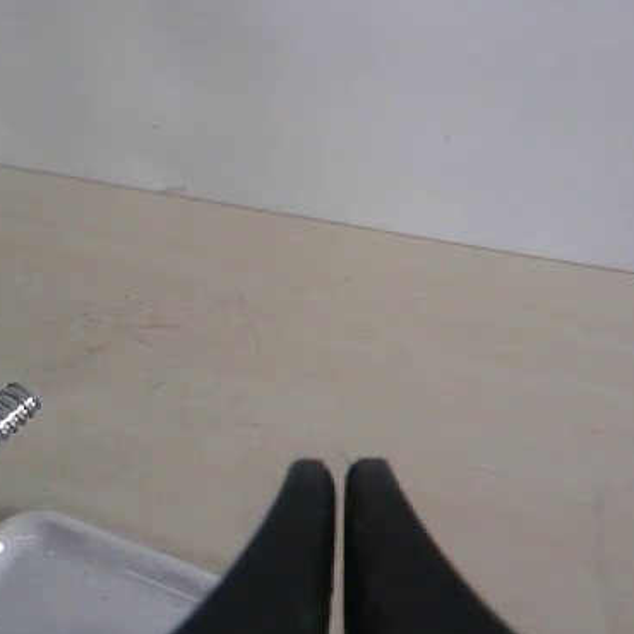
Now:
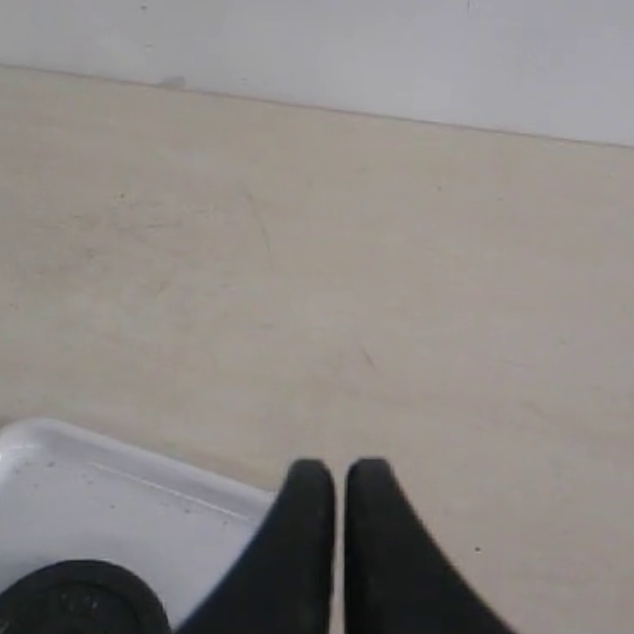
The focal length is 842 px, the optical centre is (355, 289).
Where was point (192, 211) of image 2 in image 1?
[189, 313]
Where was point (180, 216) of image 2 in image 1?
[178, 318]
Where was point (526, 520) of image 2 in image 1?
hidden
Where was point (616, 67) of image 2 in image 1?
[578, 197]
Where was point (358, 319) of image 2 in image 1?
[339, 422]
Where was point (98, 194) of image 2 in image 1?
[102, 294]
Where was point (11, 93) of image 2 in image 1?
[25, 195]
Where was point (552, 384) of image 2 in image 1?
[515, 490]
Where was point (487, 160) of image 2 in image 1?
[462, 273]
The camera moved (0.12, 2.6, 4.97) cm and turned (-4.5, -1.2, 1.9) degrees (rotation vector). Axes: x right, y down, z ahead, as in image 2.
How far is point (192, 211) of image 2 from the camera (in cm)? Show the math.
Match in image 1: (189, 313)
Lens distortion: small
Without the rotation = (189, 313) rotated by (4.5, 1.2, -1.9) degrees = (207, 252)
Shift in y = 252 - 211 = 41 px
Pixels from centre = 252 - 289 = -37 px
Depth = (focal length · move down - pixels from centre · move ahead) / shift = (842 · 2.6 - (-37) · 4.97) / 41 = (2189.2 - (-183.89)) / 41 = 2373.09 / 41 = 57.9 cm
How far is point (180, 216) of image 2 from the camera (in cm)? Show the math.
Match in image 1: (178, 318)
Lens distortion: small
Without the rotation = (178, 318) rotated by (4.5, 1.2, -1.9) degrees = (196, 257)
Shift in y = 257 - 216 = 41 px
Pixels from centre = 257 - 289 = -32 px
Depth = (focal length · move down - pixels from centre · move ahead) / shift = (842 · 2.6 - (-32) · 4.97) / 41 = (2189.2 - (-159.04)) / 41 = 2348.24 / 41 = 57.3 cm
